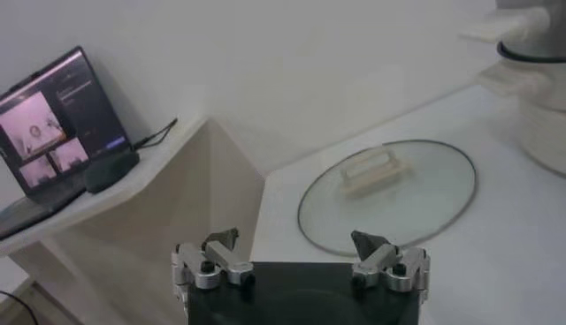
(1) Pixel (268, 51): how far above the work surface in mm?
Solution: 250
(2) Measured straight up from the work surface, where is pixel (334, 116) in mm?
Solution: 60
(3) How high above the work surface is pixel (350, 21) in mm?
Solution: 231
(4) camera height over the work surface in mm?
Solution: 284
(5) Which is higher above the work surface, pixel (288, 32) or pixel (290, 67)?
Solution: pixel (288, 32)
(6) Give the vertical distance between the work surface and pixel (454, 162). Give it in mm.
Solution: 0
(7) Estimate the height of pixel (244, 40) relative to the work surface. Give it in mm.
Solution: 292
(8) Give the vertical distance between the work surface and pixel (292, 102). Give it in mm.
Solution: 130
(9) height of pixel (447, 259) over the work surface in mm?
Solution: 0
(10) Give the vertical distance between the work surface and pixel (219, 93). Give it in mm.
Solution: 219
